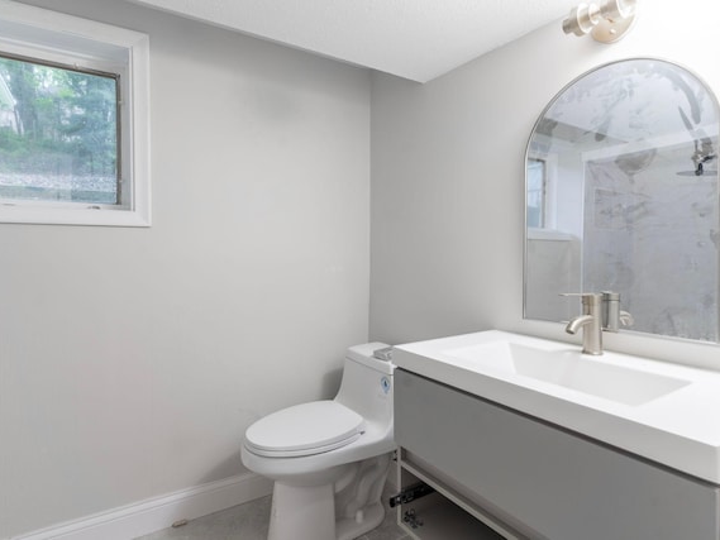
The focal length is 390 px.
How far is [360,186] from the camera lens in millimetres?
2141

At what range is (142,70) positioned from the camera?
5.09ft

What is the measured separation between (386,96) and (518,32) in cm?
79

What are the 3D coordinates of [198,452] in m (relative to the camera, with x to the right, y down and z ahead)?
(-0.72, 0.80, 1.73)

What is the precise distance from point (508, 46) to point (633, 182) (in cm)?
69

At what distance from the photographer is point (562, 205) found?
1272 millimetres

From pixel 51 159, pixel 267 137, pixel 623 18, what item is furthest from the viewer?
pixel 267 137

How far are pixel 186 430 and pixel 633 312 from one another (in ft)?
5.67

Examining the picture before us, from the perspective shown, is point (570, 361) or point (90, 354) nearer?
point (570, 361)

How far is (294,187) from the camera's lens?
76.0 inches

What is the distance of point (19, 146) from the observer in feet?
4.77

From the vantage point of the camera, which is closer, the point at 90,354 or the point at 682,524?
the point at 682,524

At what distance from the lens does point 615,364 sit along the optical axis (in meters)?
1.01

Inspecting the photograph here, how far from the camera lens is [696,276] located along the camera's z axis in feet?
3.24

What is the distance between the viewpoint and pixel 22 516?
4.62 ft

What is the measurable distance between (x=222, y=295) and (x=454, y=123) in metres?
1.26

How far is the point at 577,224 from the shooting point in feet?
4.04

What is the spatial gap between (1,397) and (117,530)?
2.24 ft

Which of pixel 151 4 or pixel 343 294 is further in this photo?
pixel 343 294

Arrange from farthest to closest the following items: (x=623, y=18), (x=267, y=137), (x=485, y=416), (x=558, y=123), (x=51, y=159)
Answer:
(x=267, y=137)
(x=51, y=159)
(x=558, y=123)
(x=623, y=18)
(x=485, y=416)

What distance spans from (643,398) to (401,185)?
1.32 meters

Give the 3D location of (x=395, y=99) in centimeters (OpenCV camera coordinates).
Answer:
(18, -85, 196)

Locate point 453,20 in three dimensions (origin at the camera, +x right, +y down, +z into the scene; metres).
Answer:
(0.31, -0.82, 1.29)
